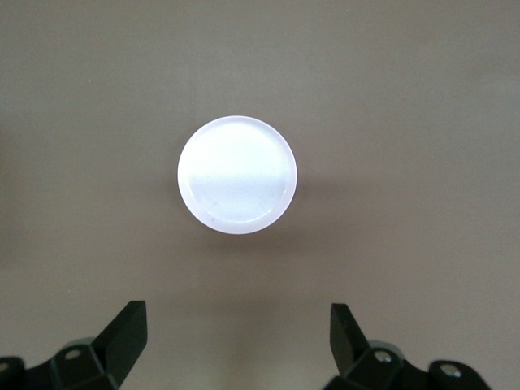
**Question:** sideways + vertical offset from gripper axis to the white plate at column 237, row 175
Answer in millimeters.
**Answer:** 25 mm to the left; 54 mm up

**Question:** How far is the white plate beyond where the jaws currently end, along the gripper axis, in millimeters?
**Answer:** about 349 mm

